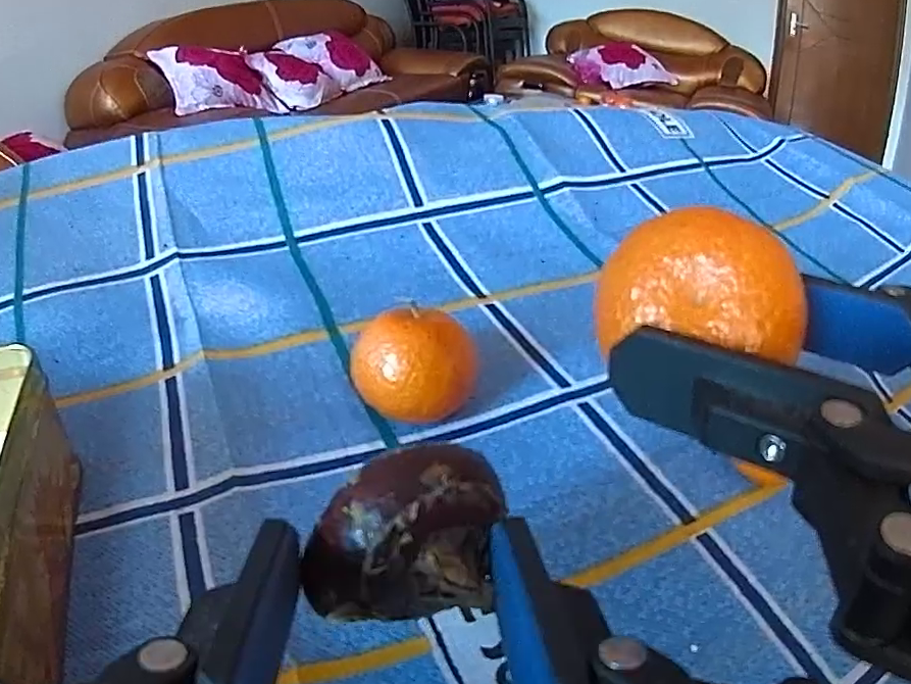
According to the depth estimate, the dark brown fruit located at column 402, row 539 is 4.3 inches from the camera.
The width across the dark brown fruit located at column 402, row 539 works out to 1.3 inches.
